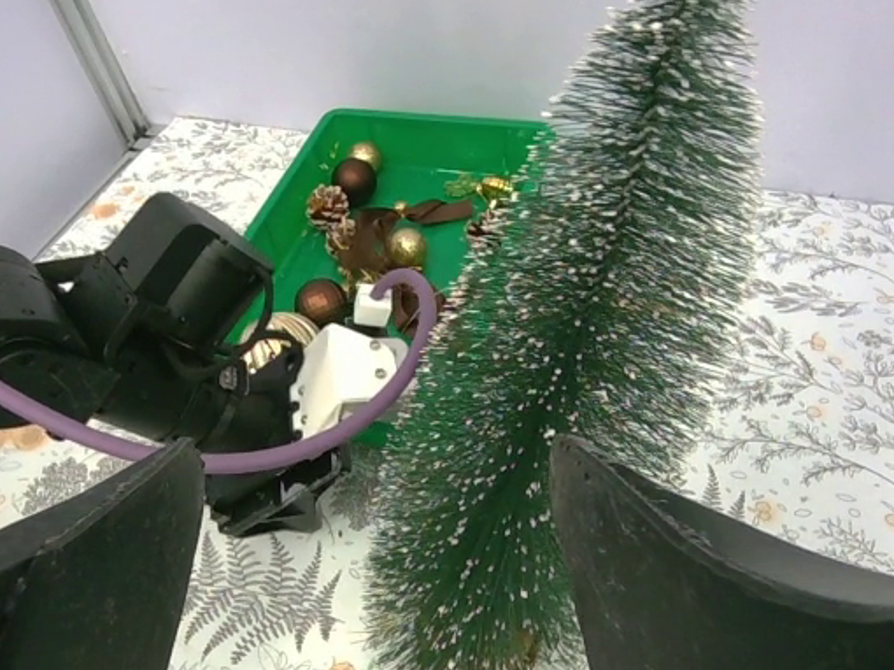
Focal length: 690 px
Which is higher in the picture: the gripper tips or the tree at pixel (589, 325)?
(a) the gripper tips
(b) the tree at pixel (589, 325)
(b)
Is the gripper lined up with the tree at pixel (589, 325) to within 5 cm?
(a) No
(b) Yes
(a)
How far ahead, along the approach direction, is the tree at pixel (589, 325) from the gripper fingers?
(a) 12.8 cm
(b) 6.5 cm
(b)
